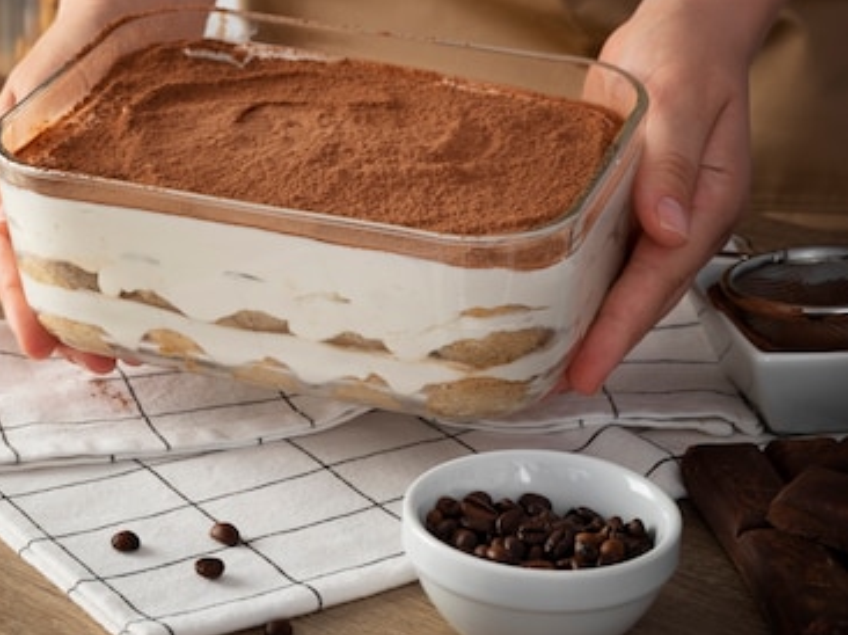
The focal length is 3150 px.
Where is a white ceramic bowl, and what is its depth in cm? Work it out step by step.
Position in the image: (541, 594)
Endpoints: (404, 548), (675, 564)
Apparent size = sqrt((675 - 404)**2 + (564 - 548)**2) = 271 px
Actual size ~ 8.6 cm
Distance = focal length * actual size / apparent size = 3150 * 8.6 / 271 = 100.0 cm
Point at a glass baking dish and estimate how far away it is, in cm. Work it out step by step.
Position in the image: (311, 258)
Endpoints: (10, 216), (617, 267)
Apparent size = sqrt((617 - 10)**2 + (267 - 216)**2) = 609 px
Actual size ~ 21.0 cm
Distance = focal length * actual size / apparent size = 3150 * 21.0 / 609 = 108.6 cm
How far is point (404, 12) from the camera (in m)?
1.48
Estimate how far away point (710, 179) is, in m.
1.19
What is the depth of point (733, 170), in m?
1.20
